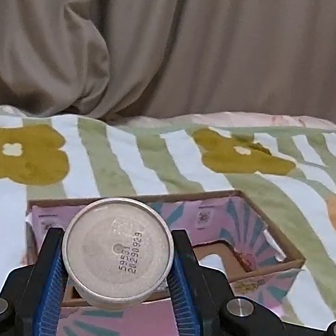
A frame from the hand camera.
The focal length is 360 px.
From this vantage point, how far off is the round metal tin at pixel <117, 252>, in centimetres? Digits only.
10.4
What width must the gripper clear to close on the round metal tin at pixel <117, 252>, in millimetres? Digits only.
33
